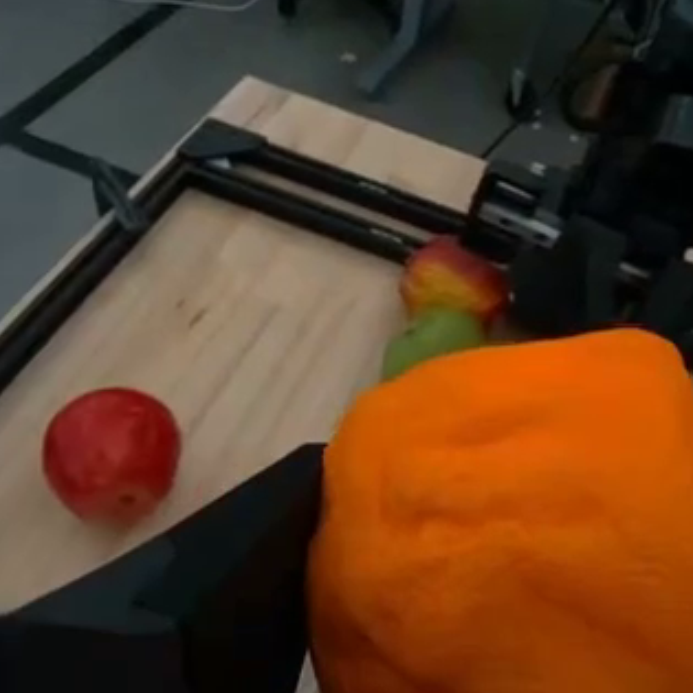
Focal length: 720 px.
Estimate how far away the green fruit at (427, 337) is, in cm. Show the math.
Physical size: about 7.0 cm
Edges: (386, 352), (475, 320)
Apparent size = sqrt((475 - 386)^2 + (352 - 320)^2) = 95 px
Depth = focal length * physical size / apparent size = 720 * 7.0 / 95 = 53.1 cm
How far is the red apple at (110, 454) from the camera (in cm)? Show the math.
Physical size: about 7.9 cm
Edges: (104, 521), (117, 387)
Apparent size = sqrt((117 - 104)^2 + (521 - 387)^2) = 135 px
Depth = focal length * physical size / apparent size = 720 * 7.9 / 135 = 42.1 cm
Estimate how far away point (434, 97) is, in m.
2.298
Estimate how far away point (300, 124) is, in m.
0.735
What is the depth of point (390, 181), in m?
0.710
